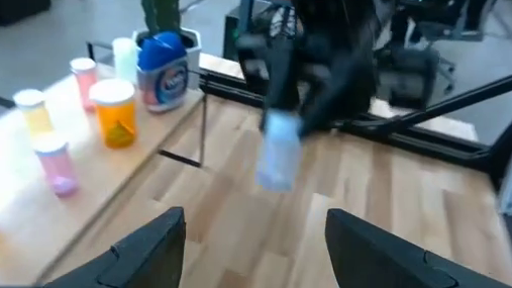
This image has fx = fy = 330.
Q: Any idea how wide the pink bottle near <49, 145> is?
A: Probably around 1.0 inches.
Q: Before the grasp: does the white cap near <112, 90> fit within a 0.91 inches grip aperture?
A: no
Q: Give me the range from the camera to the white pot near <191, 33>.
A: 26.1 inches.
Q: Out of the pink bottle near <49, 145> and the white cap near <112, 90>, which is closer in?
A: The pink bottle is nearer.
